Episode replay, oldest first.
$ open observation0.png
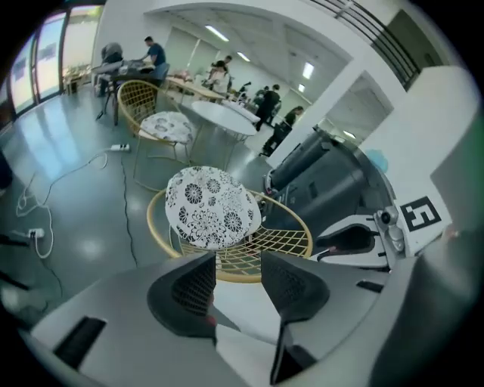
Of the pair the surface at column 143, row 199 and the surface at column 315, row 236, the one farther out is the surface at column 143, row 199.
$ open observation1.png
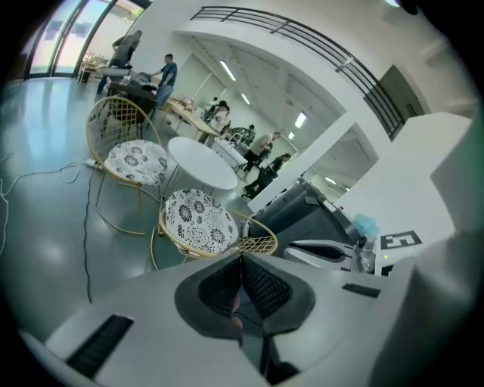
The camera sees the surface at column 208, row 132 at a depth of 201 centimeters.
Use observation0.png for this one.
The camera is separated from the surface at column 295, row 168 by 122 centimeters.
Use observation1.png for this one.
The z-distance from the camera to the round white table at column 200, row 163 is 59 centimeters.
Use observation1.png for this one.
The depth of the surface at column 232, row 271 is 9 centimeters.
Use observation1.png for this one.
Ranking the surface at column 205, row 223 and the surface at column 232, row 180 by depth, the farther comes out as the surface at column 232, row 180.
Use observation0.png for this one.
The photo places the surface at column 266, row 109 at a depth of 294 centimeters.
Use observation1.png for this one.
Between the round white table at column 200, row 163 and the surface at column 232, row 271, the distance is 60 centimeters.
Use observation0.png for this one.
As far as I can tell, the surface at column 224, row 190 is 57 centimeters from the camera.
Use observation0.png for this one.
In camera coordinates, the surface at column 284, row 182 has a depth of 135 centimeters.
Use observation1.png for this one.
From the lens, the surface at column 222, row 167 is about 76 centimeters away.
